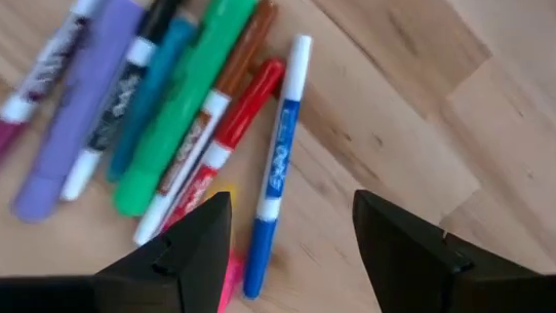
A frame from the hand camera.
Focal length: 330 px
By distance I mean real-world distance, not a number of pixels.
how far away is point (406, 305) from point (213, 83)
About 11.7 cm apart.
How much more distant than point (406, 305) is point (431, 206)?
About 10.2 cm further away.
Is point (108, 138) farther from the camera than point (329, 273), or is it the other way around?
Looks like point (329, 273).
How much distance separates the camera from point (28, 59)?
Somewhere near 15.5 cm.
